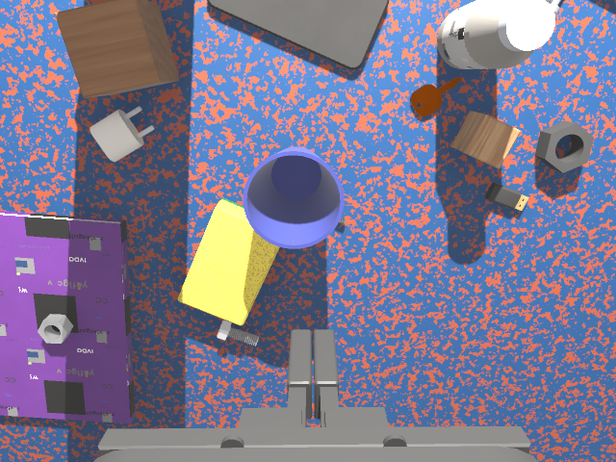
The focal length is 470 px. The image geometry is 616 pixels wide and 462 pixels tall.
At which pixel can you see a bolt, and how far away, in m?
[236,334], 0.483 m

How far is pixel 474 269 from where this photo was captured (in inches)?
18.66

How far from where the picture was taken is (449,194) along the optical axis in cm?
44.9

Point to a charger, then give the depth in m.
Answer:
(118, 134), 0.414 m

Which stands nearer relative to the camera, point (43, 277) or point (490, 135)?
point (490, 135)

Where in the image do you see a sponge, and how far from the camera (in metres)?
(228, 266), 0.436 metres

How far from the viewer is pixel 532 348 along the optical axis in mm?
503

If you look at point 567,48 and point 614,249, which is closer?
point 567,48

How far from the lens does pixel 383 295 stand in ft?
1.58

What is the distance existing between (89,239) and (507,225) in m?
0.41

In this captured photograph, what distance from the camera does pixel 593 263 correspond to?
1.547ft

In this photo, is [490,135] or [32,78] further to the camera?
[32,78]

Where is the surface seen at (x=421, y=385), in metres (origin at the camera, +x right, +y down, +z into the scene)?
(0.125, 0.171, 0.518)

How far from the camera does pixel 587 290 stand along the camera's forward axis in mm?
481

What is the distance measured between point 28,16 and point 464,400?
0.57 meters

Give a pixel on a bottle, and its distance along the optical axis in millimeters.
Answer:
(495, 33), 306 millimeters

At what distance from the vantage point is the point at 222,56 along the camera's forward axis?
40.9 cm

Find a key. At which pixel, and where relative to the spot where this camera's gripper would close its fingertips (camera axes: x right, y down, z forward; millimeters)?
[430, 97], offset (107, -156, 262)

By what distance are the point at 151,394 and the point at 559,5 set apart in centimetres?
55.1

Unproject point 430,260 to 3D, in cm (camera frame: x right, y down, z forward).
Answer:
(12.3, 2.9, 47.1)

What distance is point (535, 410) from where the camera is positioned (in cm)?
52.9

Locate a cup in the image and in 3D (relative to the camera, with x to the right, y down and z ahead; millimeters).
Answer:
(294,198), at (-13, -31, 446)

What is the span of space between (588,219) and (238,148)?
34.5 cm
